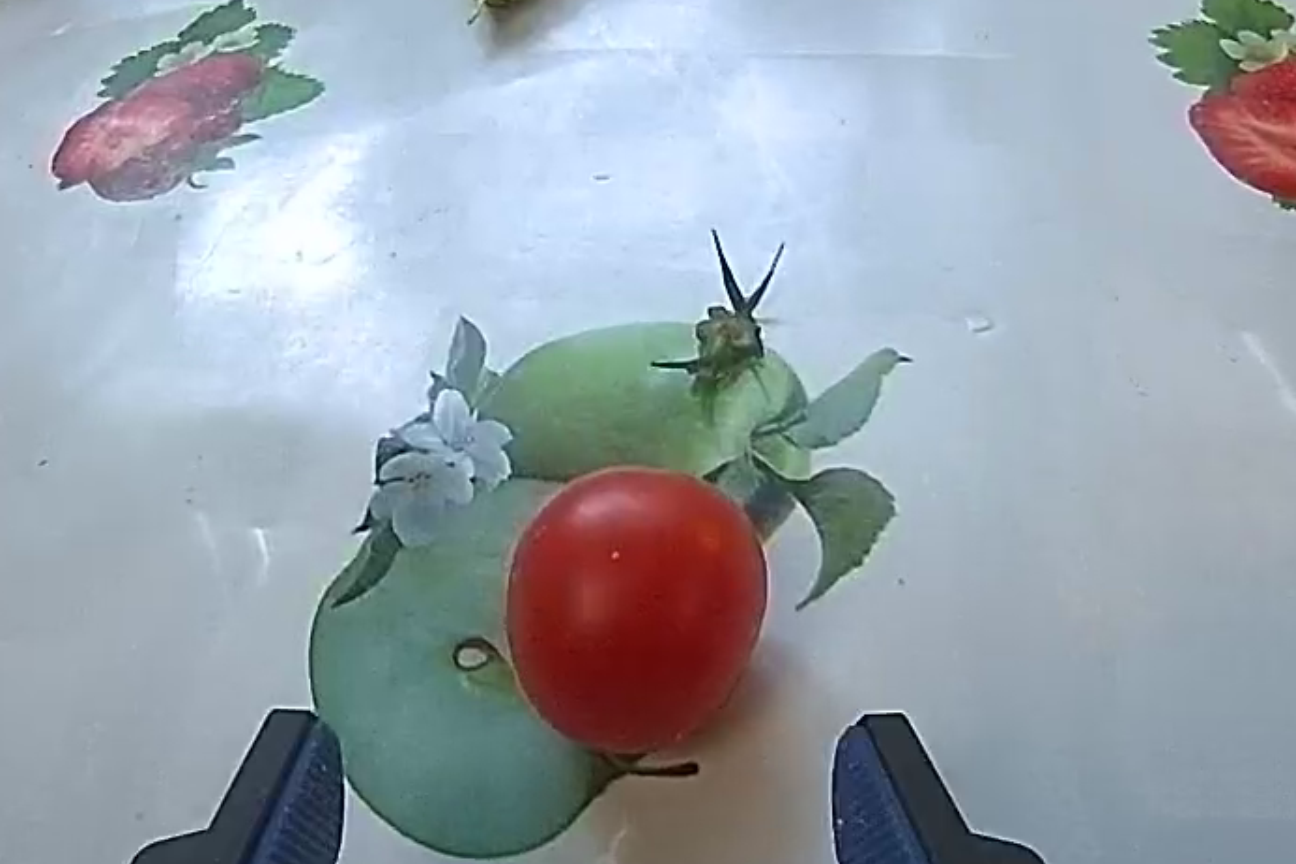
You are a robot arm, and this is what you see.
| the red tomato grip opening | 3.0cm |
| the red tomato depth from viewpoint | 12.9cm |
